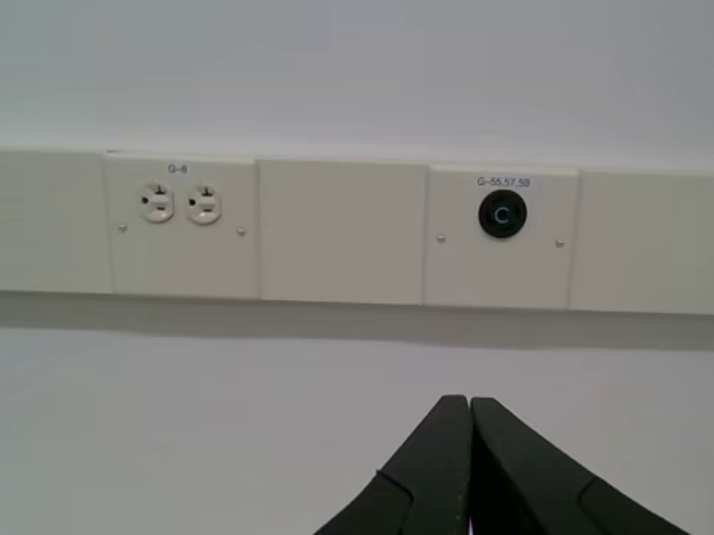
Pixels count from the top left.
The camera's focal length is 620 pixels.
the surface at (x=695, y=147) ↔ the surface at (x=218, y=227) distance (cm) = 38.8
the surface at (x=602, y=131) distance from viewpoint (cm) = 49.1
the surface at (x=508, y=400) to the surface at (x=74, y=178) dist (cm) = 40.3
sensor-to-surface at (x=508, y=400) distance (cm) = 55.2
